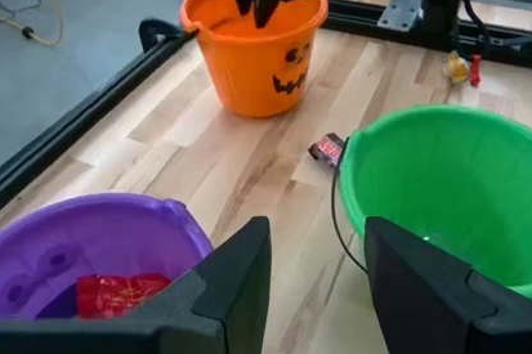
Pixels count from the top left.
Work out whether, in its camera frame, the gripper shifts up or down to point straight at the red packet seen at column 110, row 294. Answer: down
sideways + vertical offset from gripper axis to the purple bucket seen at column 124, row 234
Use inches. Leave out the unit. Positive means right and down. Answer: (-4.8, 3.8)
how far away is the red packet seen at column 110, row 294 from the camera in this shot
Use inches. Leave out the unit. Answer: 12.7
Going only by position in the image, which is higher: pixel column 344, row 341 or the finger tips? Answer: the finger tips
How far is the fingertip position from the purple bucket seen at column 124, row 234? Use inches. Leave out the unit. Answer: 9.0
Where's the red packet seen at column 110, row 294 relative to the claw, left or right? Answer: left
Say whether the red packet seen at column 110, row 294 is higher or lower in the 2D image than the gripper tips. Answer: lower
